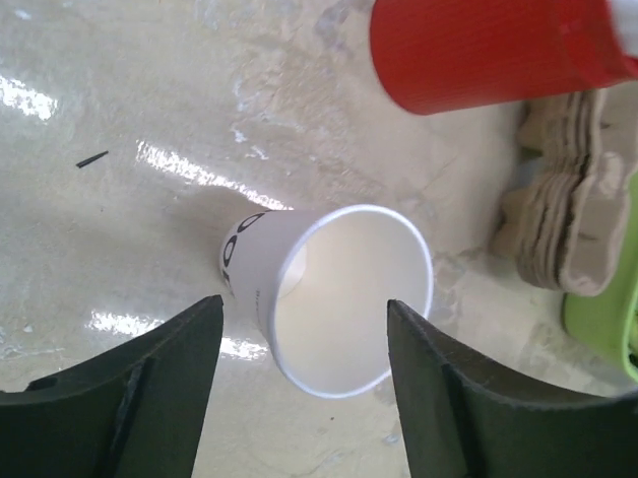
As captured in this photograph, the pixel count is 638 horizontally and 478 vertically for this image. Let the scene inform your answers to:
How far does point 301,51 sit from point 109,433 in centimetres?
24.8

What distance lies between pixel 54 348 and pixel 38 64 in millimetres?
145

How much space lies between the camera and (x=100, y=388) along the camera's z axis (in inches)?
2.72

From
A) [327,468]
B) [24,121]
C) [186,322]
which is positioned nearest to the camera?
[186,322]

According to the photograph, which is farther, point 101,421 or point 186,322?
point 186,322

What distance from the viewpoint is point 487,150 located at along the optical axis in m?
0.367

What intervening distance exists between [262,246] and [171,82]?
0.115 m

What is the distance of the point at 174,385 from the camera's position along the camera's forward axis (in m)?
0.099

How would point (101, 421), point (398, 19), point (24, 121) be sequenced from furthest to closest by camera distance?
point (398, 19) > point (24, 121) > point (101, 421)

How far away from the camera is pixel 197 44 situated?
22.7cm

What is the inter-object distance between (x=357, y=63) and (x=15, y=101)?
0.204 meters

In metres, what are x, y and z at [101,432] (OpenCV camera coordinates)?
(-0.037, 0.033, 0.067)

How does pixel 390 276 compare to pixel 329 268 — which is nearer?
pixel 390 276

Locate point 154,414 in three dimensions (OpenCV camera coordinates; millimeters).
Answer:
(-37, 39, 88)

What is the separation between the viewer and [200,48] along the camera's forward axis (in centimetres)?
22.8

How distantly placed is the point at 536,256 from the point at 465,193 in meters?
0.082

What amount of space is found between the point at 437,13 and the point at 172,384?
240 mm

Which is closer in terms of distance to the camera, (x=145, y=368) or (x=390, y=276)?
(x=145, y=368)

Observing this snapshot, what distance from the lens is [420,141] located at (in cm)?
32.4

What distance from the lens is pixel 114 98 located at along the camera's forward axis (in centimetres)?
21.0

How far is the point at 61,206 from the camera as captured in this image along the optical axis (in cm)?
20.6

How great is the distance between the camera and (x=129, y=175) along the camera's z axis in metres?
0.219

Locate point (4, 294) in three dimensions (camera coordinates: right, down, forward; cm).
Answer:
(-15.8, 2.8, 19.9)
